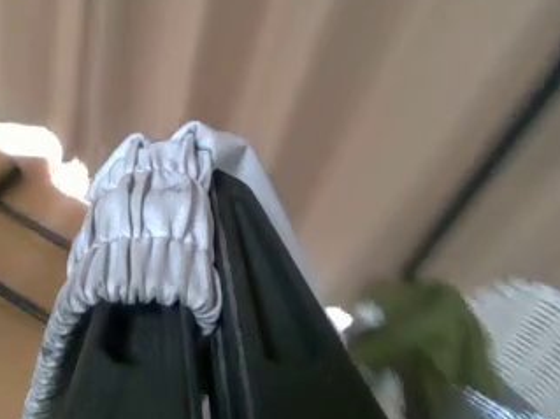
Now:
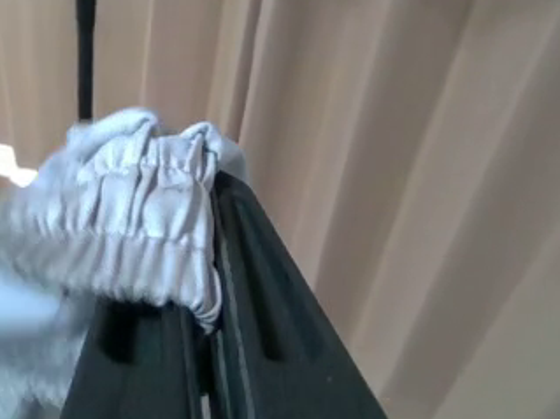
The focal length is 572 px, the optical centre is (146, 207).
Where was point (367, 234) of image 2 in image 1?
[231, 58]
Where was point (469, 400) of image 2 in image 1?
[325, 217]
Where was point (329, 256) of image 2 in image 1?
[197, 83]
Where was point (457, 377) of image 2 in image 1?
[315, 197]
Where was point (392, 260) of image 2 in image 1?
[255, 84]
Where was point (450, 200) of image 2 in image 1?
[308, 14]
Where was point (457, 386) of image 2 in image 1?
[315, 205]
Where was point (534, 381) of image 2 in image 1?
[379, 190]
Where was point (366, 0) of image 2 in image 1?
out of view
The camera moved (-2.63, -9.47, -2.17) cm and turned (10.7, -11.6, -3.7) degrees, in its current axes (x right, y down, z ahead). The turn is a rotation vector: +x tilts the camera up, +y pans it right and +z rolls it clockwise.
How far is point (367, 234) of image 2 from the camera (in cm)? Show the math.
Same point in image 1: (231, 58)
Lens distortion: small
Corrected for the turn = (231, 58) rotated by (-10.7, 11.6, 3.7) degrees = (357, 173)
Shift in y = 173 - 234 = -61 px
Pixels from centre = 173 - 207 = -34 px
Depth = (focal length * move down - pixels from centre * move ahead) / shift = (572 * (-9.47) - (-34) * (-2.17)) / (-61) = (-5416.84 - 73.78) / (-61) = -5490.62 / (-61) = 90.0 cm
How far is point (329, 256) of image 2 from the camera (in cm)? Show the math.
Same point in image 1: (197, 83)
Lens distortion: small
Corrected for the turn = (197, 83) rotated by (-10.7, 11.6, 3.7) degrees = (320, 197)
Shift in y = 197 - 256 = -59 px
Pixels from centre = 197 - 207 = -10 px
Depth = (focal length * move down - pixels from centre * move ahead) / shift = (572 * (-9.47) - (-10) * (-2.17)) / (-59) = (-5416.84 - 21.7) / (-59) = -5438.54 / (-59) = 92.2 cm
